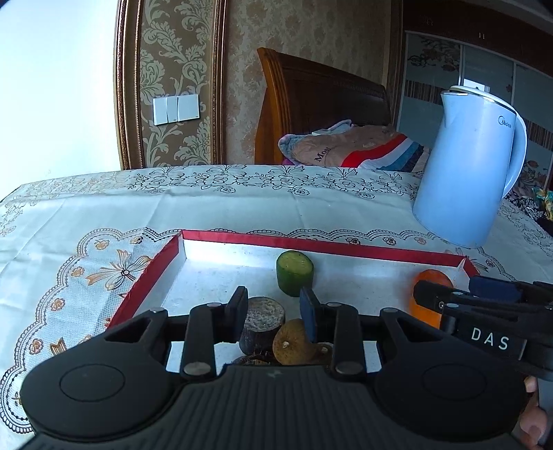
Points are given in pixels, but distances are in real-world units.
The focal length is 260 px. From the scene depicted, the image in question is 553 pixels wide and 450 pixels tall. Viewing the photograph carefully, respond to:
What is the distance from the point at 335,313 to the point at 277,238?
0.153 m

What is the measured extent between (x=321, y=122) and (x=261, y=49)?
0.533 m

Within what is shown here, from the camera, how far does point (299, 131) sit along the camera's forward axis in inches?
46.24

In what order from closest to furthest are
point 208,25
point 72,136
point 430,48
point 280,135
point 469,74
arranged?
point 72,136, point 208,25, point 280,135, point 469,74, point 430,48

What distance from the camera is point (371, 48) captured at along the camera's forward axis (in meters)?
1.782

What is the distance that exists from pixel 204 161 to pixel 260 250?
797 mm

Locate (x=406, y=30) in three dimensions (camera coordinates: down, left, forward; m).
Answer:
(-2.729, -1.822, 2.397)

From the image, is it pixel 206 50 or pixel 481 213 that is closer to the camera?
pixel 481 213

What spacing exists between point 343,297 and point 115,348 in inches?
7.92

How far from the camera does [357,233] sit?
1.078 feet

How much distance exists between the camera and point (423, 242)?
1.040 ft

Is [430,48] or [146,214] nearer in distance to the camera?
[146,214]

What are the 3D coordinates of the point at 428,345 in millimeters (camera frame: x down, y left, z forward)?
(34, -46, 62)

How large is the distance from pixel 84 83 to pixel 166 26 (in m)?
0.314

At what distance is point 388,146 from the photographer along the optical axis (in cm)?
136.1

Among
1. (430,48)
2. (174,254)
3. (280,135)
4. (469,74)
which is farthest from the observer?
(430,48)

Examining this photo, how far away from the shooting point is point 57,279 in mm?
208

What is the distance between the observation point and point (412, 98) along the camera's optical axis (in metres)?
2.849

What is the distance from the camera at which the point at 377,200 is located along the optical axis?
426mm

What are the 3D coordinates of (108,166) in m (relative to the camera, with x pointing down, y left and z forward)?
(-0.200, 0.516, 0.674)

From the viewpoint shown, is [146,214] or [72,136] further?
[72,136]

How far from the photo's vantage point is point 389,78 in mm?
2231

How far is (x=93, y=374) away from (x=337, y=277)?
22.8 cm
